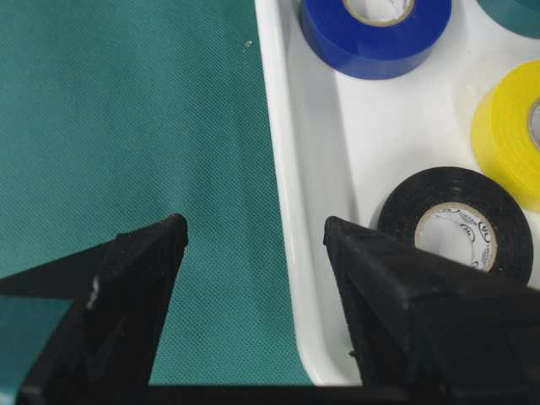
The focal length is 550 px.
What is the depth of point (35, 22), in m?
0.28
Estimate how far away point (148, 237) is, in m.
0.13
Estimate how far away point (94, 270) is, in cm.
10.1
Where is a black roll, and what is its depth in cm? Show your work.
Pixel: (451, 223)
Edges: (393, 191), (532, 239)
Size in pixels = √((532 − 393)² + (239 − 191)²) = 147 px
Actual size ≈ 6.4 cm
Depth = focal length × actual size / size in pixels = 550 × 6.4 / 147 = 23.9 cm
